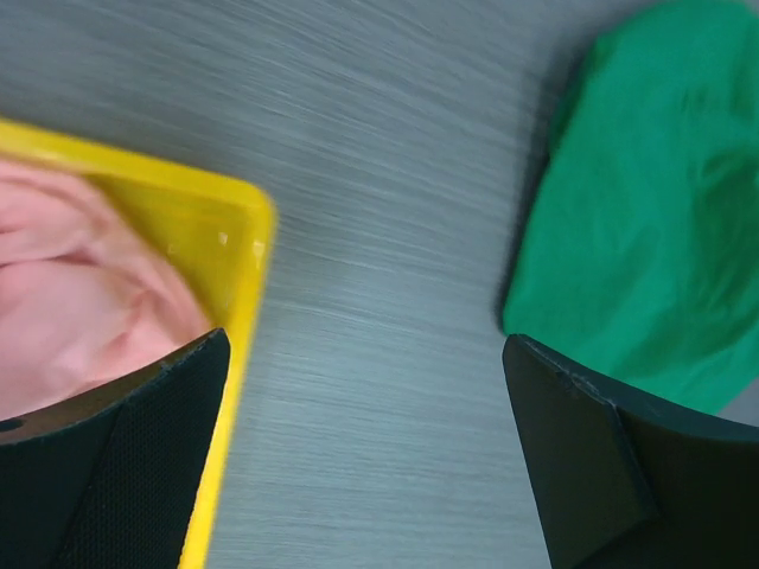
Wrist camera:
Q1. Robot, how far forward along the tool axis is the green cloth @ [636, 281] from your fingertips? Answer in centimetres. Number only.
A1. 16.9

Q2. Robot, how far forward along the tool axis is the yellow tray @ [209, 219] from your fingertips? Answer in centimetres. Number only.
A2. 12.6

Q3. Which way, and how far, should the hand shift sideways to be centered on the green cloth @ [636, 281]? Answer in centimetres.
A3. 22.0 right

Q4. how far sideways is the yellow tray @ [209, 219] from the tool tip
Answer in centimetres.
A4. 9.7 left

